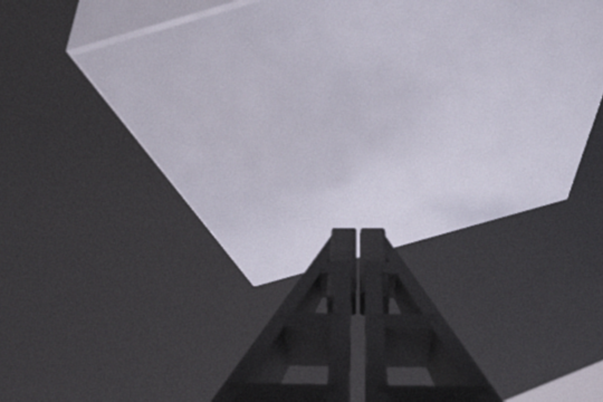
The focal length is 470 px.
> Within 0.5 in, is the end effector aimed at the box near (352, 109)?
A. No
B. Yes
A
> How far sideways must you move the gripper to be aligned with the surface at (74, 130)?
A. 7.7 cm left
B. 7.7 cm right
A
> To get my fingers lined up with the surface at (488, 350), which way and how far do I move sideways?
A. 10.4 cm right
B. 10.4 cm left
A
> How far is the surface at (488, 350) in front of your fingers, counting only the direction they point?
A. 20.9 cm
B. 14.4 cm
B
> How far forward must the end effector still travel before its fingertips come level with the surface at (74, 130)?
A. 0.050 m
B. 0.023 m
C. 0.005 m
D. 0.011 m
B
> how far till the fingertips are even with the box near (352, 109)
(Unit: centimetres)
1.2 cm.
